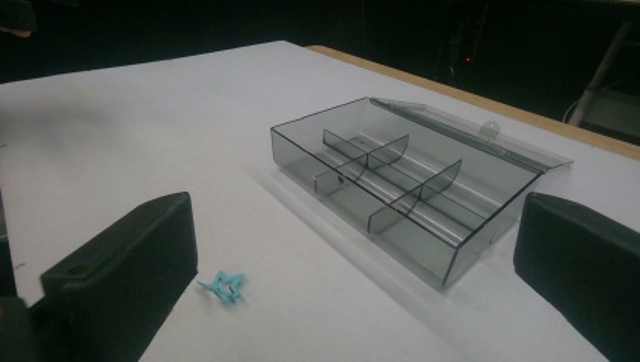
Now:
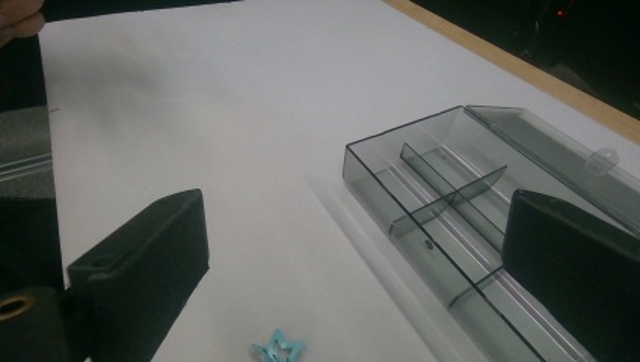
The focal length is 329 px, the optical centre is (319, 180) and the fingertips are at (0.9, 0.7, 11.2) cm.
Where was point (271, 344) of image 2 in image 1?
[216, 281]
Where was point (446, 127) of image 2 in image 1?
[358, 116]
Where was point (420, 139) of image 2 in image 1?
[338, 126]
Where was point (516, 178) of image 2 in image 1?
[425, 149]
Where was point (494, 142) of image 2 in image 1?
[397, 121]
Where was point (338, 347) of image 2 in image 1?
[276, 275]
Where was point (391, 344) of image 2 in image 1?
[323, 268]
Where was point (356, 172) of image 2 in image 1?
[284, 149]
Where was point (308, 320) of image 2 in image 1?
[248, 261]
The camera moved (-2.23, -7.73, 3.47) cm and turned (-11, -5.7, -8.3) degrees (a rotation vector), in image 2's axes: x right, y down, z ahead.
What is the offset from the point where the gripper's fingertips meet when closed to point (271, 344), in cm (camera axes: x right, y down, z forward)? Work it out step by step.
In image 1: (216, 281)
Lens distortion: small
Corrected for the turn = (216, 281) rotated by (11, 5.7, 8.3) degrees = (246, 201)
Disparity in y = 201 - 344 = -143 px
Pixels from centre = 201 - 180 = 21 px
Depth = (focal length × move down - pixels from centre × move ahead) / disparity = (329 × (-7.73) - 21 × 3.47) / (-143) = (-2543.17 - 72.87) / (-143) = -2616.04 / (-143) = 18.3 cm
Right of the camera = (x - centre x) × depth / focal length = (271 - 319) × 18.3 / 329 = -2.7 cm
Down from the camera = (y - centre y) × depth / focal length = (344 - 180) × 18.3 / 329 = 9.1 cm
Offset = (right, down, depth) - fingertips = (-2.7, 9.1, 18.3) - (0.9, 0.7, 11.2) = (-3.6, 8.4, 7.1) cm
Between the fingers? no
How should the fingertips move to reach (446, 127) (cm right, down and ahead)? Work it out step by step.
In image 1: (358, 116)
Lens distortion: small
Corrected for the turn = (358, 116) rotated by (11, 5.7, 8.3) degrees = (409, 55)
Disparity in y = 55 - 127 = -72 px
Pixels from centre = 55 - 180 = -125 px
Depth = (focal length × move down - pixels from centre × move ahead) / disparity = (329 × (-7.73) - (-125) × 3.47) / (-72) = (-2543.17 - (-433.75)) / (-72) = -2109.42 / (-72) = 29.3 cm
Right of the camera = (x - centre x) × depth / focal length = (446 - 319) × 29.3 / 329 = 11.3 cm
Down from the camera = (y - centre y) × depth / focal length = (127 - 180) × 29.3 / 329 = -4.7 cm
Offset = (right, down, depth) - fingertips = (11.3, -4.7, 29.3) - (0.9, 0.7, 11.2) = (10.4, -5.4, 18.1) cm
Between the fingers? no
